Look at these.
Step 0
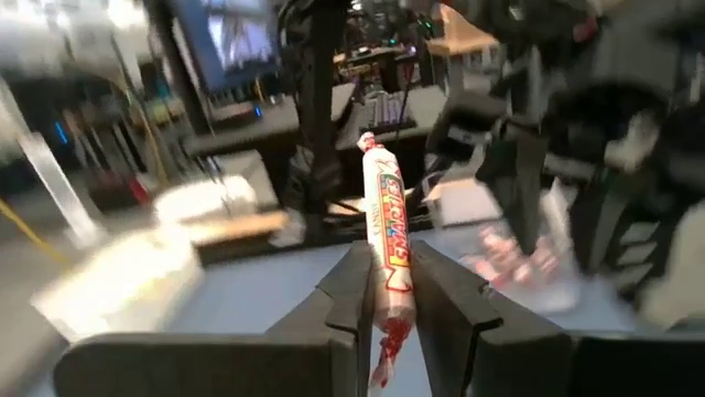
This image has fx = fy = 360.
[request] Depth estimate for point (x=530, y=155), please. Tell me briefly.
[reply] Estimated at 23.4cm.
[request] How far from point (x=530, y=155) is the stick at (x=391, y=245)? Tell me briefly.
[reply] My estimate is 17.3cm.
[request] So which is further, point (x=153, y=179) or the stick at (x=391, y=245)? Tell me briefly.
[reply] Point (x=153, y=179), by depth.
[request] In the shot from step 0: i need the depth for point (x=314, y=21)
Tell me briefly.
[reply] About 43.6cm.
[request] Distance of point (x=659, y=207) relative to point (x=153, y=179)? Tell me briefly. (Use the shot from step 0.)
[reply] Roughly 490.1cm.
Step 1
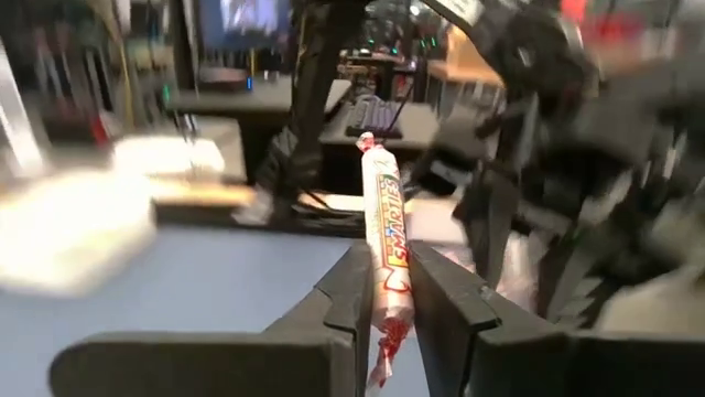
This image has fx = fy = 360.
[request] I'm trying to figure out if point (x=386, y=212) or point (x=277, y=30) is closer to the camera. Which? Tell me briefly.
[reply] Point (x=386, y=212) sits closer.
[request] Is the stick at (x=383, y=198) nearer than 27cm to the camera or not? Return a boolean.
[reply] True
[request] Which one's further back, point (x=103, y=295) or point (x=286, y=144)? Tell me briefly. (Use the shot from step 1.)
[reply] Point (x=286, y=144) lies farther out.
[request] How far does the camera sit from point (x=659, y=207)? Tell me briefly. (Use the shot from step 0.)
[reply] That's 25.4cm.
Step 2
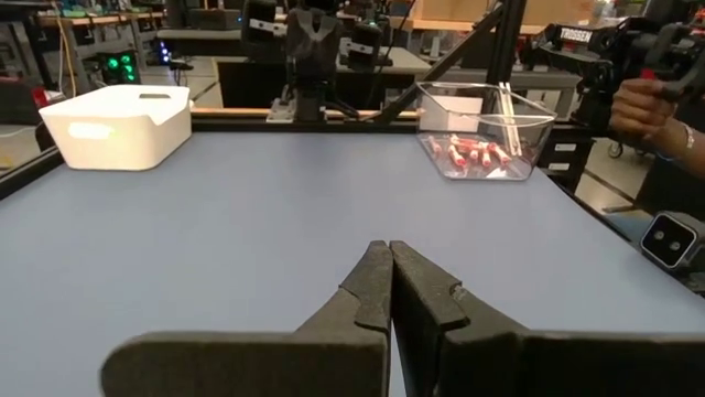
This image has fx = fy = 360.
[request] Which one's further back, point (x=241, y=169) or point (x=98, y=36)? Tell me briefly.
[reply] The farther one is point (x=98, y=36).
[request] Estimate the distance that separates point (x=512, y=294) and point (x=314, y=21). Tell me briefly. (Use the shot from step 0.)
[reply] Around 40.9cm.
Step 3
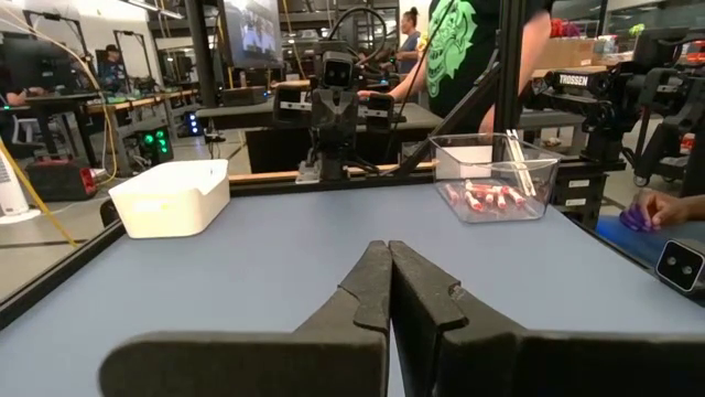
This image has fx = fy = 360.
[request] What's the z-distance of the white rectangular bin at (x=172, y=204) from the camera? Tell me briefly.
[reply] 55.0cm or so.
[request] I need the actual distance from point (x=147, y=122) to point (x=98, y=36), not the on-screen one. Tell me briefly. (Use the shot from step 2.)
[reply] It's about 513.2cm.
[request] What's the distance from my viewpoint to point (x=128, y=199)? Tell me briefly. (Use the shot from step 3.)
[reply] The camera is 54.8cm from point (x=128, y=199).
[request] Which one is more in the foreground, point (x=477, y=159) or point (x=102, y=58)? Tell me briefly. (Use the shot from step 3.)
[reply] Point (x=477, y=159) is the nearer one.
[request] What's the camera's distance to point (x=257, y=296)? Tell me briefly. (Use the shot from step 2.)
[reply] 29.8cm from the camera.
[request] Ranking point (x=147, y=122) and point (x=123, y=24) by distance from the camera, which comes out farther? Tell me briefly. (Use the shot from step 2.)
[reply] Point (x=123, y=24) is more distant.
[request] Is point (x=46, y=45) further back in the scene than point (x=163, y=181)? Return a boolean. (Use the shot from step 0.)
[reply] False
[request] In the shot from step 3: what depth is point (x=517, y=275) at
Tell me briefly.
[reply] Approximately 42.0cm.
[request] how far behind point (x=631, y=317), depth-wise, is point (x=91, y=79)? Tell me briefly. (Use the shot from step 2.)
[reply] It's 379.0cm deeper.
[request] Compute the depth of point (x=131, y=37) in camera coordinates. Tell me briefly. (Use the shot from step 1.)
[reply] Approximately 395.7cm.
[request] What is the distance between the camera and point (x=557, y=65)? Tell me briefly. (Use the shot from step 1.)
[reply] Looks like 27.2cm.
